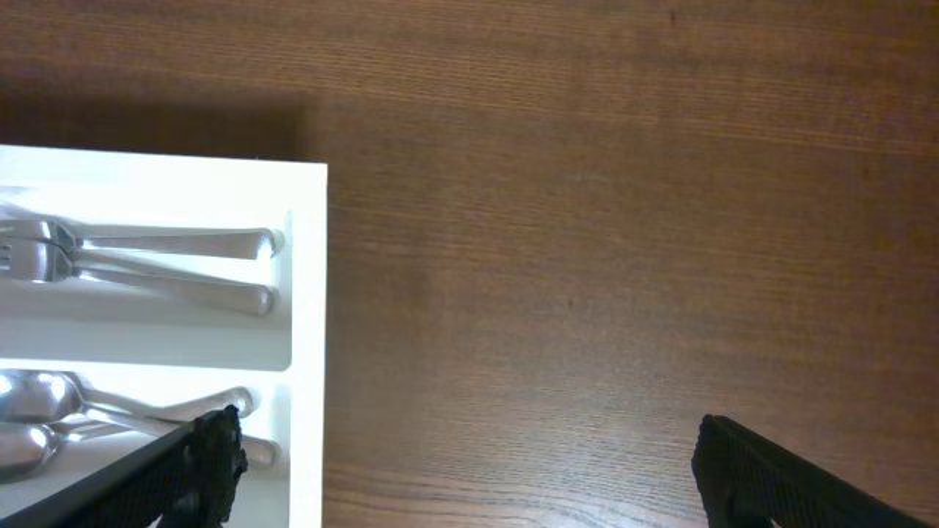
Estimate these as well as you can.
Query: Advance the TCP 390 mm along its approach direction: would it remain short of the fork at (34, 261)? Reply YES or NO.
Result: NO
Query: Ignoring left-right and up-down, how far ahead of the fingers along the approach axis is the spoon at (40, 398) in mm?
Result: 163 mm
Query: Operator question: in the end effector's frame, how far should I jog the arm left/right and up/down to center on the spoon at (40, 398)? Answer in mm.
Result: left by 271 mm; down by 132 mm
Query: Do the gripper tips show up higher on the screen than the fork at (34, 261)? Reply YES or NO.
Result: NO
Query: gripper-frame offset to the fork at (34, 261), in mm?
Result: left by 271 mm; down by 51 mm; forward by 195 mm
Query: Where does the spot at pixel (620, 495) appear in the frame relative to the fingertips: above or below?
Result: below
